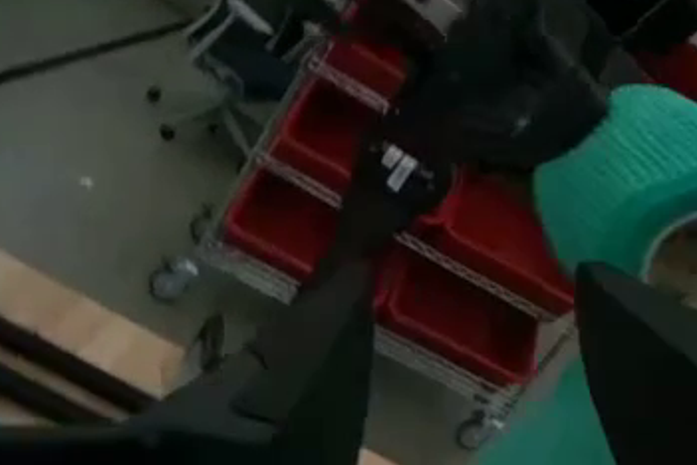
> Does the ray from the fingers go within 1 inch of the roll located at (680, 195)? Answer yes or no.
no
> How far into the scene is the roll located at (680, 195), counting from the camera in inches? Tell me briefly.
Maybe 6.0 inches.
